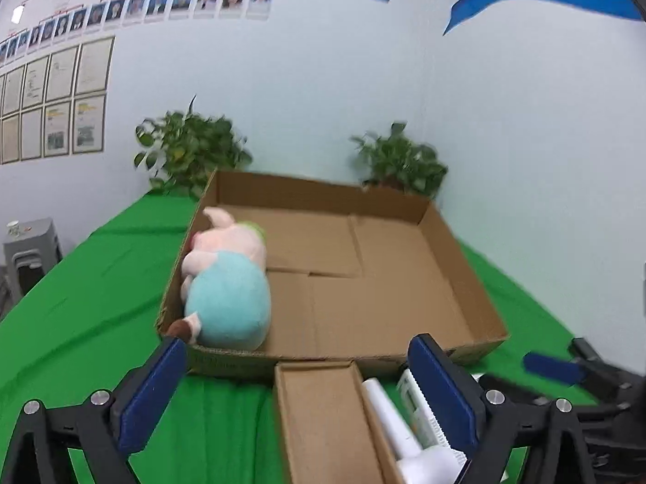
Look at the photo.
What does the plush pig measure across, in m? -> 0.100m
Please compute the straight-line distance between the plush pig near <225, 292> and the cardboard insert near <345, 483>. (in m) -> 0.203m
What's the depth of the plush pig in this frame, in m? -> 0.266m
I want to know how far the cardboard insert near <345, 483> is from the camera. (in m) -> 0.163m
